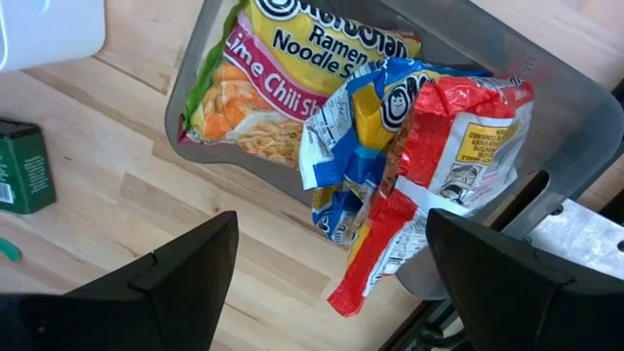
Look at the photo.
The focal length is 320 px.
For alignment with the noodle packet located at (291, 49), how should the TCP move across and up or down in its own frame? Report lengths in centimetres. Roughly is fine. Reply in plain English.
The sideways and vertical offset from the gripper's axis to the noodle packet located at (291, 49) is 2 cm to the left and 6 cm up.
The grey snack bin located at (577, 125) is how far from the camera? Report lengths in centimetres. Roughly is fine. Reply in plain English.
In camera coordinates, the grey snack bin located at (577, 125) has a depth of 20 cm.
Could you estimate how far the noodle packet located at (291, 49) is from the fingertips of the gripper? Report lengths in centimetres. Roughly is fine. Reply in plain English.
Distance from the fingertips to the noodle packet located at (291, 49): 9 cm.
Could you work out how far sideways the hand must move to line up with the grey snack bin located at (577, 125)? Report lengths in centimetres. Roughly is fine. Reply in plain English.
Centering the tool tip on the grey snack bin located at (577, 125) calls for a sideways translation of 16 cm to the right.
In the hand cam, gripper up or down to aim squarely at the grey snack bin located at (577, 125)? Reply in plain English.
Per the wrist feed, pointing the jaws at the grey snack bin located at (577, 125) needs a move up.
